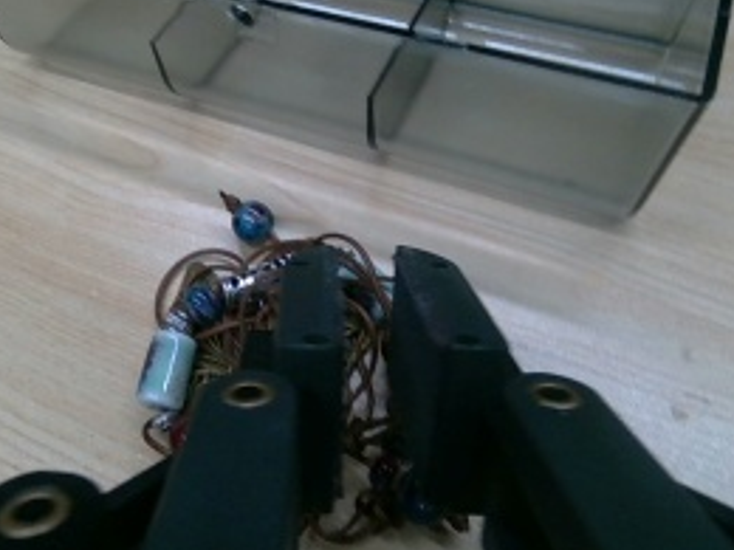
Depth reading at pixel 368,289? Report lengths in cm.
12
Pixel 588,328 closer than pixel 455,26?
yes
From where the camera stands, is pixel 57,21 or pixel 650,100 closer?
pixel 650,100
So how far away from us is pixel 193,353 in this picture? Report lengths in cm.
12
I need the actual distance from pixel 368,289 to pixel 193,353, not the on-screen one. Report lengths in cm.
4
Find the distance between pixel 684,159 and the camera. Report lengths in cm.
16
